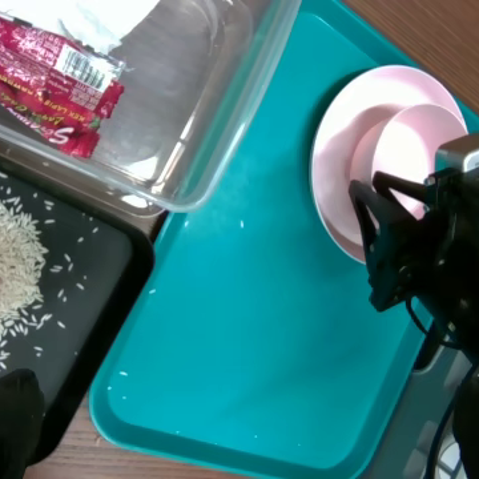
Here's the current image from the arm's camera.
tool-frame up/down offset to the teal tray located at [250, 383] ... Down by 22.3 cm
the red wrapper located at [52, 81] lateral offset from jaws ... Left by 12.6 cm
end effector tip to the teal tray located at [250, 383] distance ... 32.0 cm
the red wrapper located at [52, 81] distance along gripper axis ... 21.8 cm
